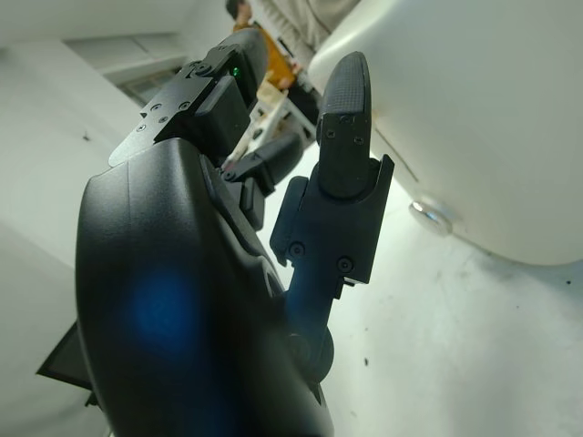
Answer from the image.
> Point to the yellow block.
not in view
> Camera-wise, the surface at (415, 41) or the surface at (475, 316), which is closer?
the surface at (415, 41)
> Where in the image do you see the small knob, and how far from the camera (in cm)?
(430, 215), 16 centimetres
